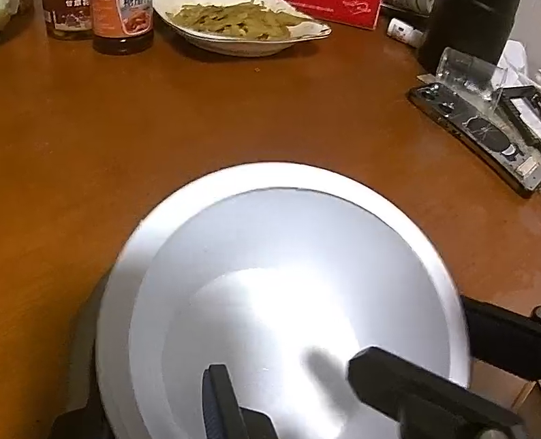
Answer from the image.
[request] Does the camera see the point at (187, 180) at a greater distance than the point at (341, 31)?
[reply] No
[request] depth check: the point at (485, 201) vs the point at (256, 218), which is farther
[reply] The point at (485, 201) is deeper.
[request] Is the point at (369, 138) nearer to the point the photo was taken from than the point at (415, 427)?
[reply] No
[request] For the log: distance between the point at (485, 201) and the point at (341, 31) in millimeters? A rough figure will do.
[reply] 299 mm
